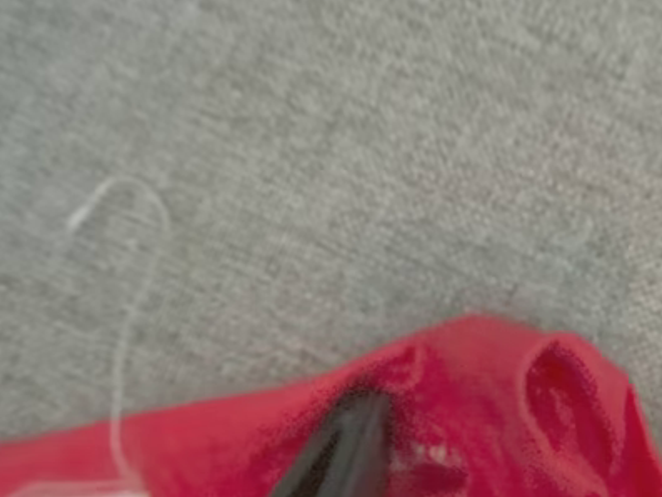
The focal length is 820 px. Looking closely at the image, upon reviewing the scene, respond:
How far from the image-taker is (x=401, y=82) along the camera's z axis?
0.105 metres

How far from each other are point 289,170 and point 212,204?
0.011 meters

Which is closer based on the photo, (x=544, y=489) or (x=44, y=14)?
(x=544, y=489)

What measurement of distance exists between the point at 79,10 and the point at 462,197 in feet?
0.180

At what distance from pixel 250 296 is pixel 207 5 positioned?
37 millimetres

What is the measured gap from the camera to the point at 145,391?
109 mm

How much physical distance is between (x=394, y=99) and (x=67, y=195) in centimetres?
4.3

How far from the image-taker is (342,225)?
0.105 m

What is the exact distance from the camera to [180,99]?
0.112 metres

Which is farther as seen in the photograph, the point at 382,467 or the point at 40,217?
the point at 40,217

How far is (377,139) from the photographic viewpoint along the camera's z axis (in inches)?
4.15

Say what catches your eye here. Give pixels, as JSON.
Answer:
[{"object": "loose white thread", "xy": [122, 309]}]

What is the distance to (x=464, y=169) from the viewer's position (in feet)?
0.334

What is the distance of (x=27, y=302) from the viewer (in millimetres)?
114

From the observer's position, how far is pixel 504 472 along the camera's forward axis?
9.4 cm

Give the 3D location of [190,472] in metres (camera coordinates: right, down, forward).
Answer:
(-0.017, 0.028, 0.104)

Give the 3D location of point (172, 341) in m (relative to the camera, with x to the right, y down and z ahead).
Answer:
(-0.019, 0.012, 0.109)
